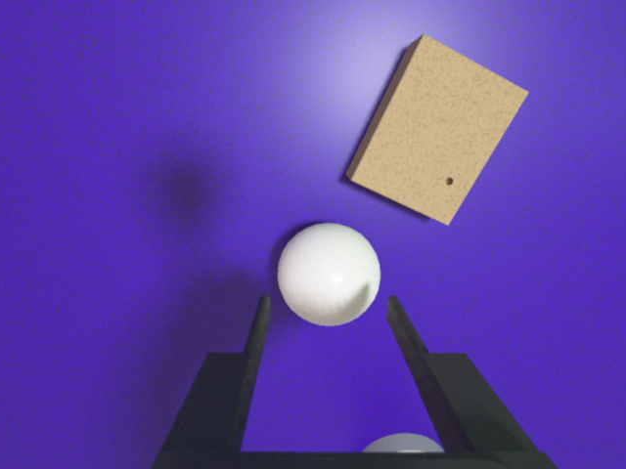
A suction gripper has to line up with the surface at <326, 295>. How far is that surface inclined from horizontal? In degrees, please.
8 degrees.

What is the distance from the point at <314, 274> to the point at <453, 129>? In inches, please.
5 inches.

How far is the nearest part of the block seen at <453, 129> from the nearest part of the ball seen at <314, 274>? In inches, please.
1 inch.

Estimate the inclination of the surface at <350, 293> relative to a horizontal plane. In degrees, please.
20 degrees.

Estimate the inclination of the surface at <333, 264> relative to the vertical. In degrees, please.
54 degrees.

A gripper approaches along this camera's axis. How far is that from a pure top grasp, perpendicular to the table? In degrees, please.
18 degrees.

